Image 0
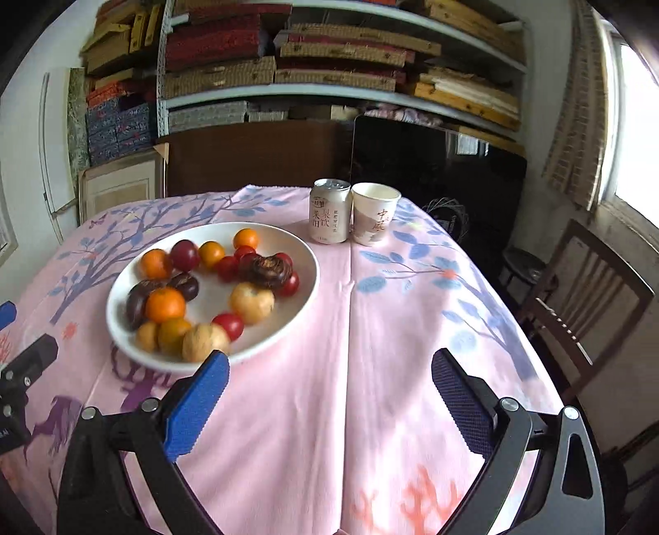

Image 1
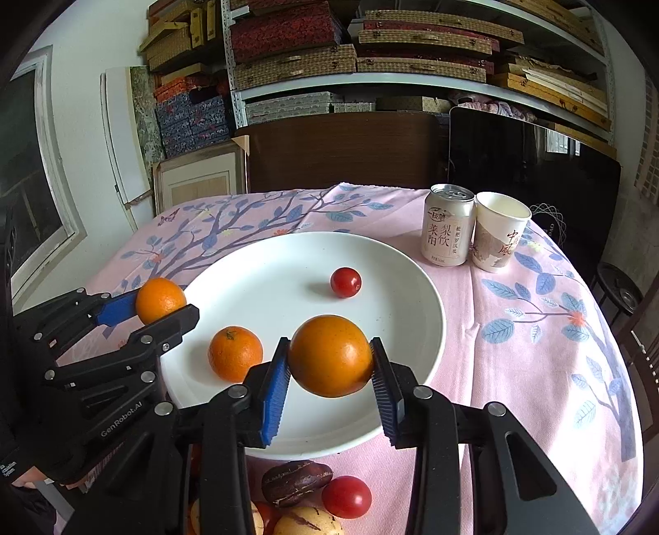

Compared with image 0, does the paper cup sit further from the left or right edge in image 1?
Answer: left
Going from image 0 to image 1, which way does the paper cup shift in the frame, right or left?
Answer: right
